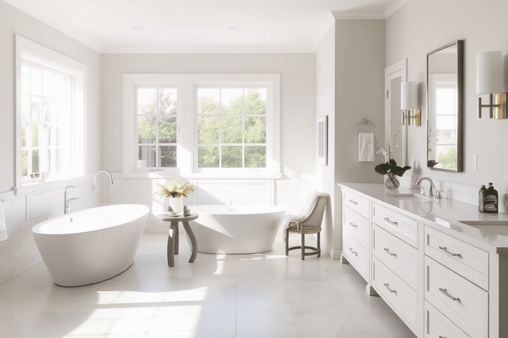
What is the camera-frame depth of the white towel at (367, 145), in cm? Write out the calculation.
Edge pixels: (366, 132), (367, 161)
Actual size across the line of sight ~ 29.9 cm
Size in the image = sqrt((367 - 366)**2 + (161 - 132)**2) = 29 px
Focal length ~ 490 px
Depth = focal length * actual size / size in the image = 490 * 29.9 / 29 = 505.2 cm
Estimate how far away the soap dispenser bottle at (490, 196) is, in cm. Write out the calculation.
Edge pixels: (489, 182), (489, 213)
Actual size across the line of sight ~ 18.1 cm
Size in the image = 213 - 182 = 31 px
Depth = focal length * actual size / size in the image = 490 * 18.1 / 31 = 286.1 cm
